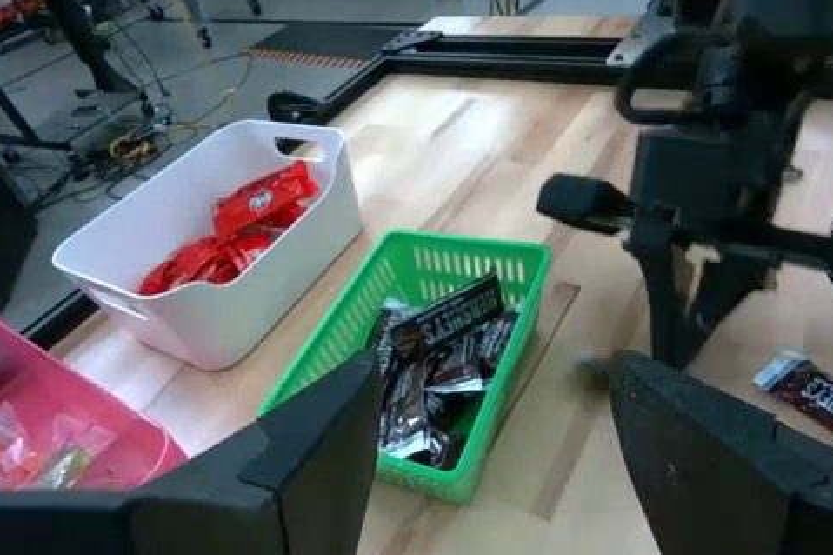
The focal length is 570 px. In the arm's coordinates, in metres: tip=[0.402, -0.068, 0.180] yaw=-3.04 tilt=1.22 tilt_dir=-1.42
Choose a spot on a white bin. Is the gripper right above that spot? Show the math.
White bin: at (204, 322)
Going straight down, the gripper lands: below the image
Offset right in the image ≈ -0.185 m
Offset up in the image ≈ 0.180 m
Image right, in the arm's axes = (cos(yaw), sin(yaw)) = (cos(-3.04), sin(-3.04)) = (-0.995, -0.101)
Image up, in the arm's axes = (-sin(yaw), cos(yaw)) = (0.101, -0.995)
Move = offset right × image right + offset up × image up = -0.185 × (-0.995, -0.101) + 0.180 × (0.101, -0.995) = (0.202, -0.160) m
Target = tip + move = (0.402, -0.068) + (0.202, -0.160) = (0.604, -0.228) m
Length of the move = √(0.202² + (-0.160)²) = 0.258 m
Lined up (within 0.02 m)? 0.258 ≥ 0.02, so no
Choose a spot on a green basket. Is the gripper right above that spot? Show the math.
Green basket: at (419, 263)
Going straight down, the gripper lands: below the image
Offset right in the image ≈ -0.048 m
Offset up in the image ≈ 0.218 m
Image right, in the arm's axes = (cos(yaw), sin(yaw)) = (cos(-3.04), sin(-3.04)) = (-0.995, -0.101)
Image up, in the arm's axes = (-sin(yaw), cos(yaw)) = (0.101, -0.995)
Move = offset right × image right + offset up × image up = -0.048 × (-0.995, -0.101) + 0.218 × (0.101, -0.995) = (0.070, -0.212) m
Target = tip + move = (0.402, -0.068) + (0.070, -0.212) = (0.472, -0.280) m
Length of the move = √(0.070² + (-0.212)²) = 0.223 m
Lined up (within 0.02 m)? 0.223 ≥ 0.02, so no
